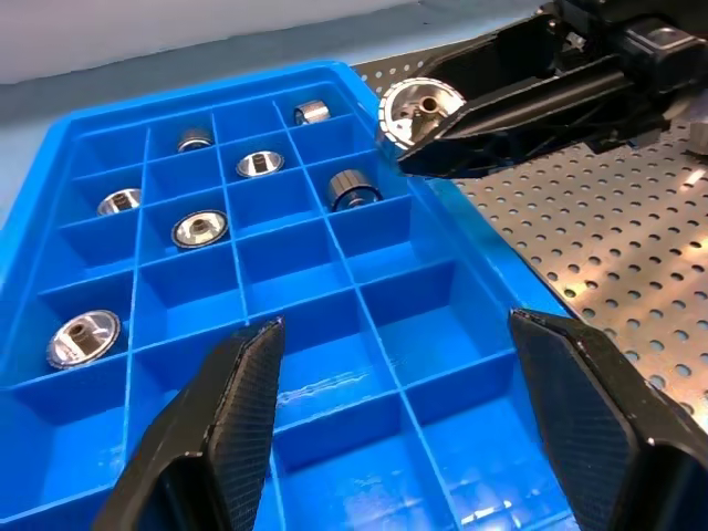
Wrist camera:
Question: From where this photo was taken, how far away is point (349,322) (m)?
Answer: 0.210 meters from the camera.

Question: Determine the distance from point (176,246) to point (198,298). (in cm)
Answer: About 3.3 centimeters, straight-line.

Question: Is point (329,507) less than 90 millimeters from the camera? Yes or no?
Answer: no

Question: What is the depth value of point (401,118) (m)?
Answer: That's 0.162 meters.

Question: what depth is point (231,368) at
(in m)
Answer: Looks like 0.077 meters.

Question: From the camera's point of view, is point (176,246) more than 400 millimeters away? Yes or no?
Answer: no

